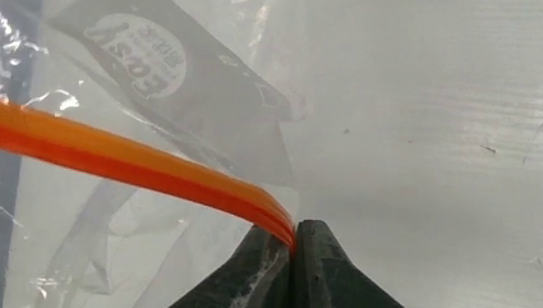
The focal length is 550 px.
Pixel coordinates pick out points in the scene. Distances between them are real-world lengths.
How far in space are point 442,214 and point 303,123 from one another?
0.113 m

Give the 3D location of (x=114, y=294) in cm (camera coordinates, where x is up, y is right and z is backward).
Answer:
(-12.9, -14.3, -51.2)

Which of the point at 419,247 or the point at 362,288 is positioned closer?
the point at 362,288

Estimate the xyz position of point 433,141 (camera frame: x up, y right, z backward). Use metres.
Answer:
(0.007, 0.092, -0.308)

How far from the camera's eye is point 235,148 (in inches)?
16.51

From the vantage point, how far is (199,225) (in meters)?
0.447

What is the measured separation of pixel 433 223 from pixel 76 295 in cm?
38.7

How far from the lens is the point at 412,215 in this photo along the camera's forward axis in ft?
1.026

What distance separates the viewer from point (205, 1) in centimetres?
44.9

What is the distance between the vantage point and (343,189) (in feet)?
1.130

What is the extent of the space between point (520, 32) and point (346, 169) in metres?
0.127

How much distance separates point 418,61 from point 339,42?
59 millimetres

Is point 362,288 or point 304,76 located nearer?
point 362,288

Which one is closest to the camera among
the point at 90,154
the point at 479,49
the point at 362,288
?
the point at 362,288

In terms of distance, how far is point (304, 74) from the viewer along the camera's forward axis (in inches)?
14.64

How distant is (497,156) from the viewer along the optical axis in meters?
0.284

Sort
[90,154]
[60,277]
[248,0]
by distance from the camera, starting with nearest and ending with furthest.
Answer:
1. [90,154]
2. [248,0]
3. [60,277]

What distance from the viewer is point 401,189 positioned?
1.044 feet

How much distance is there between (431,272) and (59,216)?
417 mm

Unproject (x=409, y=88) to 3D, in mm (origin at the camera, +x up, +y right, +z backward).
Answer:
(38, 81, -320)

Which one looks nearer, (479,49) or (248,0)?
(479,49)

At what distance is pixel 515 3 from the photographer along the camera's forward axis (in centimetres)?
28.4

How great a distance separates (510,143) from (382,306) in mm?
223
